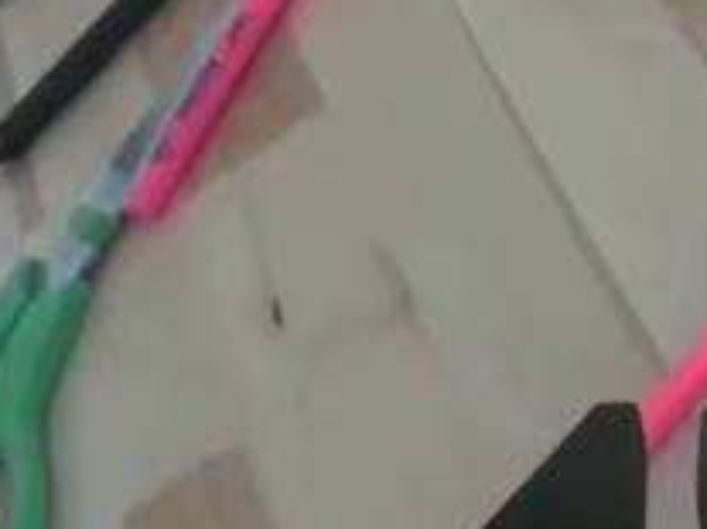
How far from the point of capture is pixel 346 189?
29.1cm

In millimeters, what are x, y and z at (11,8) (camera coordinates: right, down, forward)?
(-111, -85, 396)

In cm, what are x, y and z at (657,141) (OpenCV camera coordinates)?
(7.0, -2.8, 24.9)

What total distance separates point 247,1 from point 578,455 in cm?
25.8

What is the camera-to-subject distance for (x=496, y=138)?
0.27m

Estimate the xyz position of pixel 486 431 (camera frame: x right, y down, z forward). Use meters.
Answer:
(0.030, 0.037, 0.242)

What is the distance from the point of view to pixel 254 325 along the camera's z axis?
0.29m

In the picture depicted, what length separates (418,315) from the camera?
0.26 metres

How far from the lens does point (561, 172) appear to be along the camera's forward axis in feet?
0.85

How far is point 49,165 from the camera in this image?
353 millimetres

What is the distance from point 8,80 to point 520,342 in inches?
8.34

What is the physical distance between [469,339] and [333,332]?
1.46 inches

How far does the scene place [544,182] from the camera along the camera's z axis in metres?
0.26

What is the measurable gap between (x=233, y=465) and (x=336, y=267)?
5.3 centimetres

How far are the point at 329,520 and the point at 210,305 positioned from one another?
0.07 metres

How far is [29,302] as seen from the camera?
0.32 meters

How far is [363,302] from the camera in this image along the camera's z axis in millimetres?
273

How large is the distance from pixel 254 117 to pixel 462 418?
0.377ft
